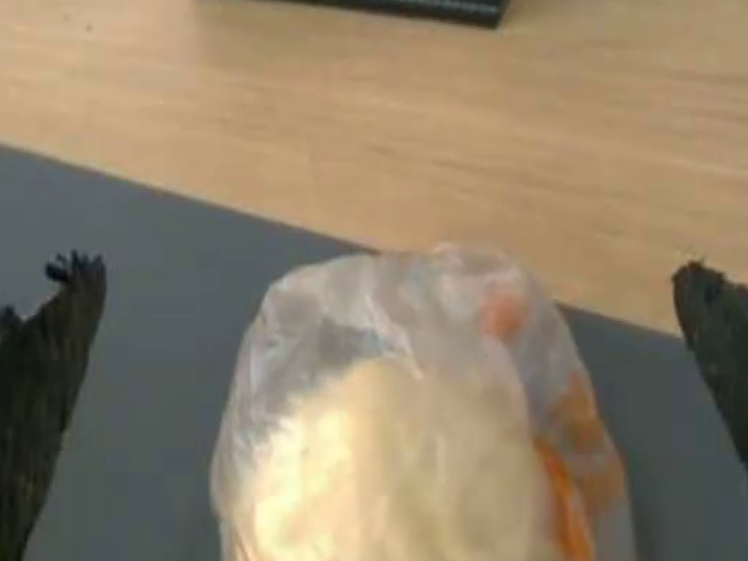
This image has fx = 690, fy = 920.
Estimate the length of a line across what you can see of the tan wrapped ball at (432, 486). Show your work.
True size ~ 10.2 cm
Opposite edges: (211, 486), (627, 486)
Size in pixels = 627 - 211 = 416 px
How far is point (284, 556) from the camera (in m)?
0.143
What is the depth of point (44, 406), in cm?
10.5
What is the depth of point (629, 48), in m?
0.349
